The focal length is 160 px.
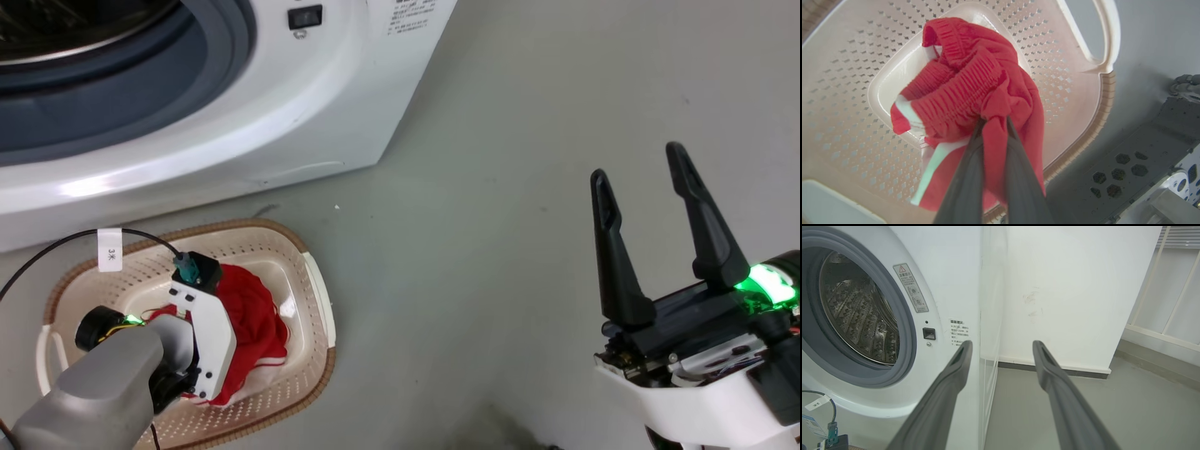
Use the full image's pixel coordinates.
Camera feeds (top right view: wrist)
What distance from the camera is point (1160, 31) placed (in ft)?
1.06

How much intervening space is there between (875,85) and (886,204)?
152 millimetres

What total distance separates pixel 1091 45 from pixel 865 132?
1.276 ft

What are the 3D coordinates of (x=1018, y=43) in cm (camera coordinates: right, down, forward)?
(2.9, -11.4, 26.4)

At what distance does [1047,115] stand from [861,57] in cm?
24.9

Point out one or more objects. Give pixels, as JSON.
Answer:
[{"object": "clothes", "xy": [972, 78]}]

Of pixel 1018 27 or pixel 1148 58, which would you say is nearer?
pixel 1018 27

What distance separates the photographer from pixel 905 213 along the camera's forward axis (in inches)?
7.39

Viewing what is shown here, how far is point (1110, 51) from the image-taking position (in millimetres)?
152

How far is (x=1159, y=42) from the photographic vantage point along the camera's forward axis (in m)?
0.33

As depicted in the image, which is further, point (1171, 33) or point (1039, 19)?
point (1171, 33)

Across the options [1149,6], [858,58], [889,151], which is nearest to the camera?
[858,58]

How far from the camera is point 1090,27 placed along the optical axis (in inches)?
11.48

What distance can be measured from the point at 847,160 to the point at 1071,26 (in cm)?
28.6

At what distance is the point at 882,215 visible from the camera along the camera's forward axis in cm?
17.0

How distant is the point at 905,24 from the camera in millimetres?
163

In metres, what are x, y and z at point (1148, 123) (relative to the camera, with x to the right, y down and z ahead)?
(0.380, 0.032, 0.411)

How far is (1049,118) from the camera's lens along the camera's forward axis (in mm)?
252
